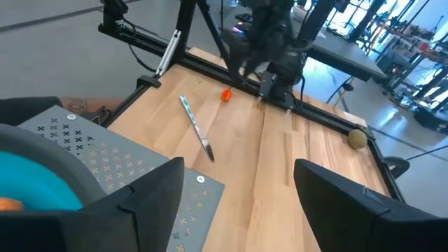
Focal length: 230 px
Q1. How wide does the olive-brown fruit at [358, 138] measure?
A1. 0.059 m

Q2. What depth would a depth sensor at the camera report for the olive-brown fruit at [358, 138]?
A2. 0.731 m

